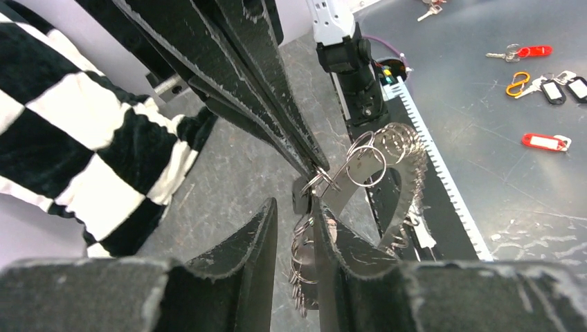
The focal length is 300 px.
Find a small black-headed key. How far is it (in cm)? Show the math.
Pixel: (551, 88)
Opposite edges: (546, 80), (560, 103)
Apparent size = sqrt((560 - 546)**2 + (103 - 80)**2) = 27 px
Real size ~ 4.3 cm
Depth = focal length * real size / apparent size = 300 * 4.3 / 27 = 47.8 cm
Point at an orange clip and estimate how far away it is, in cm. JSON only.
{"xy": [520, 83], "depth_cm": 48.4}
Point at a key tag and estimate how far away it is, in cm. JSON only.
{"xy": [553, 143], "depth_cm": 41.9}
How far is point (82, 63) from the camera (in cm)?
69.0
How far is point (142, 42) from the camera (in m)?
0.138
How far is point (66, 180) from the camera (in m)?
0.595
